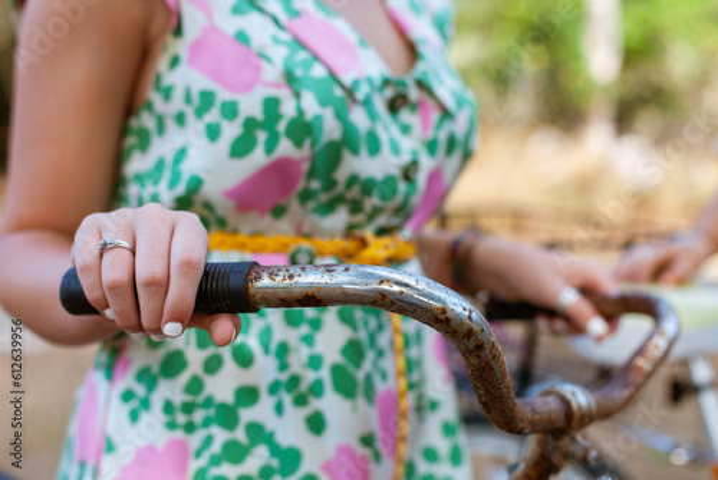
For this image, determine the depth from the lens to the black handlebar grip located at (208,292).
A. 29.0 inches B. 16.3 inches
A
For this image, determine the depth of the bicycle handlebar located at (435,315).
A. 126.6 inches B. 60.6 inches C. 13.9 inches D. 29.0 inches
D
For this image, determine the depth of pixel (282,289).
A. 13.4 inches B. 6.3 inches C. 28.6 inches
C
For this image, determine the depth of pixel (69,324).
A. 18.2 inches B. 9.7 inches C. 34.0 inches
C
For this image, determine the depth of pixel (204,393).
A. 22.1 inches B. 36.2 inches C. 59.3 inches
B
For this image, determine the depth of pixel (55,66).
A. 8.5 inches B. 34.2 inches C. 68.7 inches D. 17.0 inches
B
